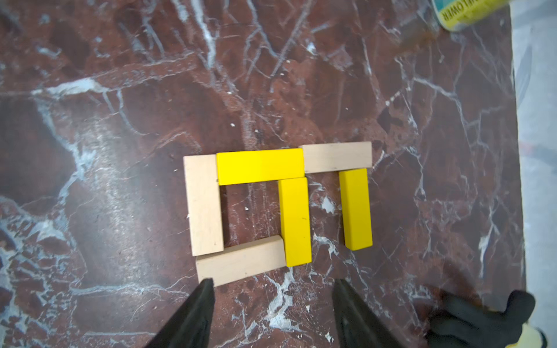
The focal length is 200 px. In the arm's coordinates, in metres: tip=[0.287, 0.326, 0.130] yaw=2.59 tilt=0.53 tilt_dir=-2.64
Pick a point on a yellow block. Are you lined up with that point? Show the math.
Yellow block: at (354, 191)
Going straight down, the gripper lands at: (241, 222)
Gap right in the image ~ 0.131 m
Gap up in the image ~ 0.031 m
Image right, in the arm's axes = (cos(yaw), sin(yaw)) = (cos(2.59), sin(2.59)) = (-0.852, 0.524)
Image up, in the arm's axes = (-sin(yaw), cos(yaw)) = (-0.524, -0.852)
Move = gap right * image right + gap up * image up = 0.131 * (-0.852, 0.524) + 0.031 * (-0.524, -0.852) = (-0.128, 0.042) m
New position = tip + move = (0.287, 0.326) + (-0.128, 0.042) = (0.159, 0.368) m
Length of the move = sqrt((-0.128)**2 + 0.042**2) = 0.135 m
Lined up (within 0.02 m)? 0.135 >= 0.02, so no
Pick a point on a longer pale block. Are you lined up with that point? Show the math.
Longer pale block: at (200, 166)
Going straight down, the gripper lands at: (241, 222)
Gap right in the image ~ -0.042 m
Gap up in the image ~ 0.057 m
Image right, in the arm's axes = (cos(yaw), sin(yaw)) = (cos(2.59), sin(2.59)) = (-0.852, 0.524)
Image up, in the arm's axes = (-sin(yaw), cos(yaw)) = (-0.524, -0.852)
Move = gap right * image right + gap up * image up = -0.042 * (-0.852, 0.524) + 0.057 * (-0.524, -0.852) = (0.006, -0.071) m
New position = tip + move = (0.287, 0.326) + (0.006, -0.071) = (0.293, 0.255) m
Length of the move = sqrt(0.006**2 + (-0.071)**2) = 0.071 m
Lined up (within 0.02 m)? 0.071 >= 0.02, so no
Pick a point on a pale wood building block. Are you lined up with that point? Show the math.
Pale wood building block: at (343, 156)
Going straight down, the gripper lands at: (241, 222)
Gap right in the image ~ 0.113 m
Gap up in the image ~ 0.070 m
Image right, in the arm's axes = (cos(yaw), sin(yaw)) = (cos(2.59), sin(2.59)) = (-0.852, 0.524)
Image up, in the arm's axes = (-sin(yaw), cos(yaw)) = (-0.524, -0.852)
Move = gap right * image right + gap up * image up = 0.113 * (-0.852, 0.524) + 0.070 * (-0.524, -0.852) = (-0.133, 0.000) m
New position = tip + move = (0.287, 0.326) + (-0.133, 0.000) = (0.154, 0.326) m
Length of the move = sqrt((-0.133)**2 + 0.000**2) = 0.133 m
Lined up (within 0.02 m)? 0.133 >= 0.02, so no
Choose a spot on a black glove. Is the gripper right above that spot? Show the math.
Black glove: at (470, 326)
Going straight down, the gripper lands at: (241, 222)
Gap right in the image ~ 0.337 m
Gap up in the image ~ -0.159 m
Image right, in the arm's axes = (cos(yaw), sin(yaw)) = (cos(2.59), sin(2.59)) = (-0.852, 0.524)
Image up, in the arm's axes = (-sin(yaw), cos(yaw)) = (-0.524, -0.852)
Move = gap right * image right + gap up * image up = 0.337 * (-0.852, 0.524) + (-0.159) * (-0.524, -0.852) = (-0.204, 0.312) m
New position = tip + move = (0.287, 0.326) + (-0.204, 0.312) = (0.083, 0.638) m
Length of the move = sqrt((-0.204)**2 + 0.312**2) = 0.373 m
Lined up (within 0.02 m)? 0.373 >= 0.02, so no
